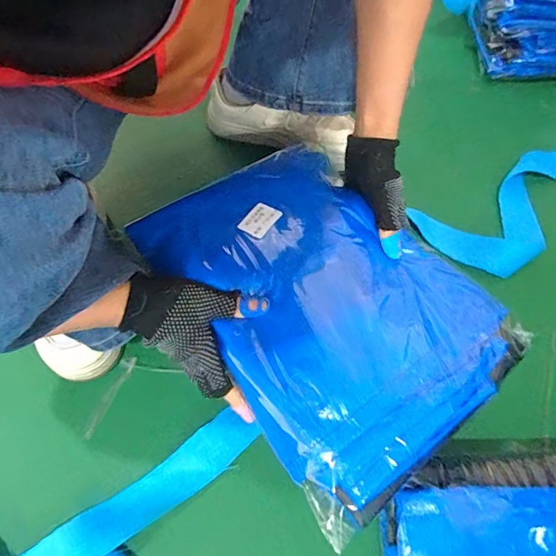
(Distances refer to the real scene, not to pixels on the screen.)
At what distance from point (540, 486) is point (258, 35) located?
22.22 inches

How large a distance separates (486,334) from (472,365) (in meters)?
0.04

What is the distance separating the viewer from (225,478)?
0.44 metres

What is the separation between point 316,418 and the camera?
0.34 meters

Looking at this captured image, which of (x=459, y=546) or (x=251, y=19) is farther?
(x=251, y=19)

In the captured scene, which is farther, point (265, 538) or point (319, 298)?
point (265, 538)

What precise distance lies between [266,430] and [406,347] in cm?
13.8

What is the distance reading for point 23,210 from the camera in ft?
0.56

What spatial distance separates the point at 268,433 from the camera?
348 mm

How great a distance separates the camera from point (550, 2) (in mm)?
595

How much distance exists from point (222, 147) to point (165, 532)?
51.5 centimetres

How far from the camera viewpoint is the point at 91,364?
1.541ft

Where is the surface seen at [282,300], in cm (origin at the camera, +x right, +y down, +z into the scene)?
(0.4, 2.1, 38.2)

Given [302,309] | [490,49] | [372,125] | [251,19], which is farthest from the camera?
[490,49]

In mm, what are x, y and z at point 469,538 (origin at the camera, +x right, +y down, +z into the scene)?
(164, 222, 364)

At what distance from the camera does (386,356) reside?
0.36m

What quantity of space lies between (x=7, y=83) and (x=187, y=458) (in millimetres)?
372

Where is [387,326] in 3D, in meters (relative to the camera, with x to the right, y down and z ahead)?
(0.097, 0.042, 0.372)

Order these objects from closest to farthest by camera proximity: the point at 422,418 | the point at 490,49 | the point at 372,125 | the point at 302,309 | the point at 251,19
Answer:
1. the point at 422,418
2. the point at 302,309
3. the point at 372,125
4. the point at 251,19
5. the point at 490,49

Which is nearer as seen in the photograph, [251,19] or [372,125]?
[372,125]

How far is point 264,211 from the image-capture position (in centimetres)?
42.5

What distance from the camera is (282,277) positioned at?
15.54 inches

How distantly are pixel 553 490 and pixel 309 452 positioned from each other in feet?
0.79
